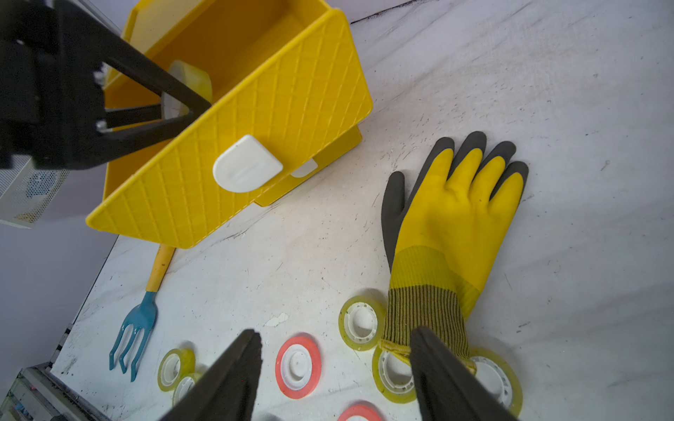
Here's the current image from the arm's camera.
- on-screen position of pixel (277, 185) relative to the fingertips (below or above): above
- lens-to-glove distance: 22.9 centimetres
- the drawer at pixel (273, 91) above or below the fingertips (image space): above
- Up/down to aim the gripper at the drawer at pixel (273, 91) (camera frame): up
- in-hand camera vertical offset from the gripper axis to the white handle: up by 4.4 centimetres
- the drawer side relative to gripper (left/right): left
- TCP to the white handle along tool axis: 7.7 centimetres
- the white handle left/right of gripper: left
